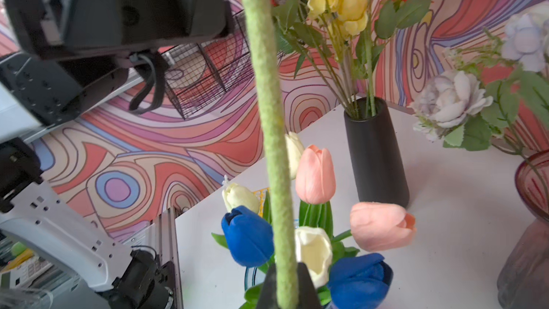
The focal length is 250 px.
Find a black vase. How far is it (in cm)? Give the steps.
Pixel: (375, 153)
Opposite edges: (351, 160), (399, 150)
Span in the image = √((399 - 351)² + (160 - 150)²) = 49 px
True span ≈ 8.4 cm
Depth = focal length · true span / span in the image = 250 · 8.4 / 49 = 42.9 cm
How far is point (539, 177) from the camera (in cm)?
23.3
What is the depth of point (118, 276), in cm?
42.5
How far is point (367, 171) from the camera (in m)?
0.445
